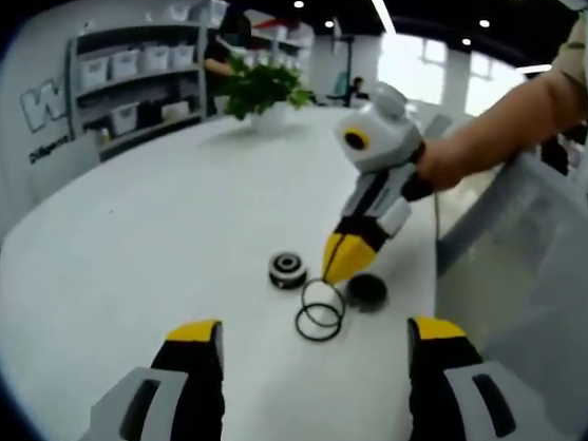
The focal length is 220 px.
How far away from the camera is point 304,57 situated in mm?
3673

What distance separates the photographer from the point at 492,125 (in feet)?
0.559

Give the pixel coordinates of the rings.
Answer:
(321, 312)

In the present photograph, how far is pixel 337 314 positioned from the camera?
207mm

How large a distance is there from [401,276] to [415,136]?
0.162 meters

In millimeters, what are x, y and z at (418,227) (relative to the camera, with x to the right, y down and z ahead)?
(200, 12, 323)

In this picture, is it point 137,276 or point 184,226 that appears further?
point 184,226

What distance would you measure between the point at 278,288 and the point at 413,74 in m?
5.305

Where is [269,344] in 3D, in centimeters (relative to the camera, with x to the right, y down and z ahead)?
(-2.4, 11.3, 18.3)

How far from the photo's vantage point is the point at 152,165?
23.35 inches

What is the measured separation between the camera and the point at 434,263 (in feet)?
0.838

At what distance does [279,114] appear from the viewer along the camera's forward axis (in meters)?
0.787

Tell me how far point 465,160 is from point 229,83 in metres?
0.760

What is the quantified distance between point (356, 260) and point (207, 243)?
0.691ft

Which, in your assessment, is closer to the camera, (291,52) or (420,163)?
(420,163)

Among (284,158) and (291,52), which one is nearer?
(284,158)

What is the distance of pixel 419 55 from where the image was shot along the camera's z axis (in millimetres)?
3286

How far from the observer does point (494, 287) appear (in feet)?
0.627
